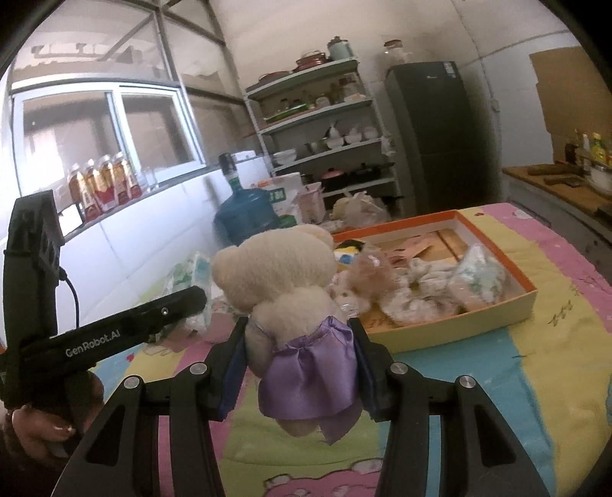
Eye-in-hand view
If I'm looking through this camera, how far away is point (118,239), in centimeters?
55.2 centimeters
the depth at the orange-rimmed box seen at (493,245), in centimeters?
21.3 centimeters
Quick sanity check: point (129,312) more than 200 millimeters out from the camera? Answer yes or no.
no
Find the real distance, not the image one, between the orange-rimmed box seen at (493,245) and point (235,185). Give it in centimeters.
103.7 centimeters
